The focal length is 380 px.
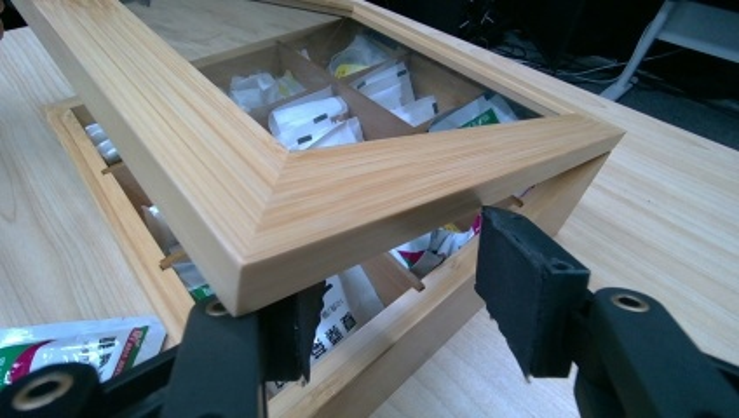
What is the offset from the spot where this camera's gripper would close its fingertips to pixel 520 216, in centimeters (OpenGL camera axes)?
(2.7, 0.5, 2.3)

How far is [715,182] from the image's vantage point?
0.312 meters

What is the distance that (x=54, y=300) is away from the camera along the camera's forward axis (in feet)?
0.696

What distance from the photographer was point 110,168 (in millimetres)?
179

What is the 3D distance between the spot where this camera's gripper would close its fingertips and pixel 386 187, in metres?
0.029

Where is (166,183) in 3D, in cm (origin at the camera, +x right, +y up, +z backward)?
(-4.0, 0.5, -7.4)

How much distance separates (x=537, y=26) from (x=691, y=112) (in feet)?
2.466

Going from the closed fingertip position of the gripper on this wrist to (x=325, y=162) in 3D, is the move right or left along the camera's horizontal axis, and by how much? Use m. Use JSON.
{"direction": "left", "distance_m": 0.019}

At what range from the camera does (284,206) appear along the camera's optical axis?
0.238 ft

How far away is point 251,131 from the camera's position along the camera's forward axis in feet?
0.298

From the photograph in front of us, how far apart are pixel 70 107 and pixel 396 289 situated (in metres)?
0.207

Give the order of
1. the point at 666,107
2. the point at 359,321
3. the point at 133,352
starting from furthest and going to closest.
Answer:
the point at 666,107, the point at 133,352, the point at 359,321

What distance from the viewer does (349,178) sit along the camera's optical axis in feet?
0.280

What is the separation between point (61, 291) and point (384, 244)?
0.226 m

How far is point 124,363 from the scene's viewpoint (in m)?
0.177

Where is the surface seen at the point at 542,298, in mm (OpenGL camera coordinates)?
(32, -17, -70)

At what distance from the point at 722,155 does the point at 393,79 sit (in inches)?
12.27

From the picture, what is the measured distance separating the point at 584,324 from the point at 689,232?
11.10 inches

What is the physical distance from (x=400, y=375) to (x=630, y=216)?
0.222 meters

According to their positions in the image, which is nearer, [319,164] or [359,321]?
[319,164]

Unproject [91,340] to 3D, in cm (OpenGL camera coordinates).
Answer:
(-13.6, -6.5, -18.4)

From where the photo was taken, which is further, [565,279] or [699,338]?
[699,338]

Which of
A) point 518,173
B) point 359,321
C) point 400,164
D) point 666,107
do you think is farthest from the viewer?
point 666,107

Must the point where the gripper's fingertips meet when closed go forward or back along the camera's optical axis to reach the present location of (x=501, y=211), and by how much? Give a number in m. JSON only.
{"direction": "back", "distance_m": 0.020}

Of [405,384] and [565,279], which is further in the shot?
[405,384]

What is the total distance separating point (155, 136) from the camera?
0.266 ft

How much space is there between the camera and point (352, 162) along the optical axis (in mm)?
91
